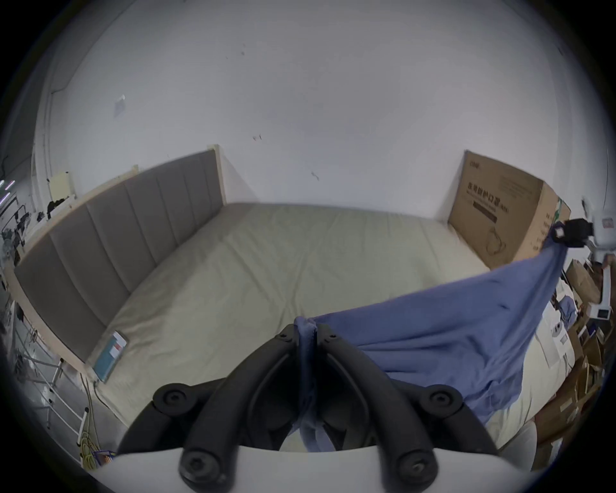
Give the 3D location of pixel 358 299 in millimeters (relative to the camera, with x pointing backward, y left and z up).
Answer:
(-481, -140, -145)

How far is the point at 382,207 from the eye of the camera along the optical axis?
1.035 metres

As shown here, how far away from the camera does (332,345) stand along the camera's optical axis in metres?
0.076

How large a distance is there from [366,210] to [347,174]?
0.238m

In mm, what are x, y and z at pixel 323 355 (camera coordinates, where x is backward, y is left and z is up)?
(-75, -7, -51)

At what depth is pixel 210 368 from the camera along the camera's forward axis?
0.298 meters

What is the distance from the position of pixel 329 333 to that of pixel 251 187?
111.0 cm

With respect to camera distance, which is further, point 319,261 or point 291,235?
point 291,235

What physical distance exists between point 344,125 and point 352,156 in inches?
7.03

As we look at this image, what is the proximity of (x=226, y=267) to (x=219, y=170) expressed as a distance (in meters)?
0.718

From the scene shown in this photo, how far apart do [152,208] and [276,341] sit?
2.449 ft

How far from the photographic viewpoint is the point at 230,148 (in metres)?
0.920

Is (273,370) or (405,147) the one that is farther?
(405,147)

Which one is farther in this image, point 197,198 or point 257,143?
point 257,143

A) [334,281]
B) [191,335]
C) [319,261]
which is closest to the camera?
[191,335]

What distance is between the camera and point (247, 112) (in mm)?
800

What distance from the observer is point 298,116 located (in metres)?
0.806

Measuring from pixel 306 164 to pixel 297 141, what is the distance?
5.40 inches

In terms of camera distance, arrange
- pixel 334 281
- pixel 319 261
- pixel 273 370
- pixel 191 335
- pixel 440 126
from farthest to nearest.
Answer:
1. pixel 440 126
2. pixel 319 261
3. pixel 334 281
4. pixel 191 335
5. pixel 273 370

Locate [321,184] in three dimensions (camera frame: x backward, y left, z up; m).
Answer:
(-1.006, -0.075, 0.362)

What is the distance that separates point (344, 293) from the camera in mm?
499

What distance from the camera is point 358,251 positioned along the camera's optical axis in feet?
2.200

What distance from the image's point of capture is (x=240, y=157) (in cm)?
95.2
